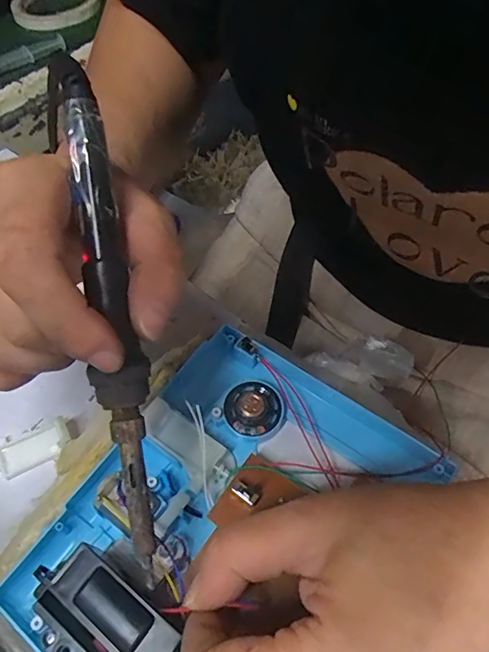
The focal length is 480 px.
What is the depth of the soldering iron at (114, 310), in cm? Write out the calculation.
Edges: (67, 53), (152, 585)
Real size parallel to the image plane ≈ 19.6 cm
Apparent size = √((152 − 67)² + (585 − 53)²) = 539 px
Distance from the camera = focal length × real size / apparent size = 480 × 19.6 / 539 = 17.5 cm
